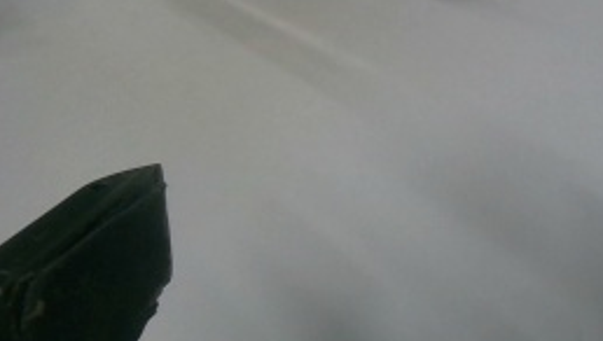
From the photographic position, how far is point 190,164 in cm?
20.7

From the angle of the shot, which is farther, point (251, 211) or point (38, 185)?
point (38, 185)

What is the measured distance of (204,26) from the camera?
26.0cm

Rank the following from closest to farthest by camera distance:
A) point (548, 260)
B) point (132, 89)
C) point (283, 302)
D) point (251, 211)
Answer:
1. point (548, 260)
2. point (283, 302)
3. point (251, 211)
4. point (132, 89)

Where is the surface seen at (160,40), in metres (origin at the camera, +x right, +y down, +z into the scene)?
(-0.070, -0.065, 0.264)

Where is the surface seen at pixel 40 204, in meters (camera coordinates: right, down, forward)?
(-0.104, 0.014, 0.220)

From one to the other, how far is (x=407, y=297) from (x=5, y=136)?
0.677 feet

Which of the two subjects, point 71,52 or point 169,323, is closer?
point 169,323

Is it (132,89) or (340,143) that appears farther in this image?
(132,89)

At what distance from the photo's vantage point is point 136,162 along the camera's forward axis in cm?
21.7

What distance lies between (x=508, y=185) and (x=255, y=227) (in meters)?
0.09

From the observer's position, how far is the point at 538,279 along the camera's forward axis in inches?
5.41

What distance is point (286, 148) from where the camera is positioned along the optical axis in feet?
0.64

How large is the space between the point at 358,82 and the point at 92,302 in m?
0.15

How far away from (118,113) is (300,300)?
5.24 inches

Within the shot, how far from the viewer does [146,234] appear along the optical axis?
0.280 feet

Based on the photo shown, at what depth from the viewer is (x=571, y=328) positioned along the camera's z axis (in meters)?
0.13

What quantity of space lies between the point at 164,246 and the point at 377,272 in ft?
0.27

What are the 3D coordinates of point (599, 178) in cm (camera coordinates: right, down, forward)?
(9.3, 0.3, 14.8)

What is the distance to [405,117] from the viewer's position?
7.33 inches

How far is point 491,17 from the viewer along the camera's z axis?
0.665 ft

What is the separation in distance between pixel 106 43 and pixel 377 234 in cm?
19.2

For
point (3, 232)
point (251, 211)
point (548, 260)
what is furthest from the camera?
point (3, 232)
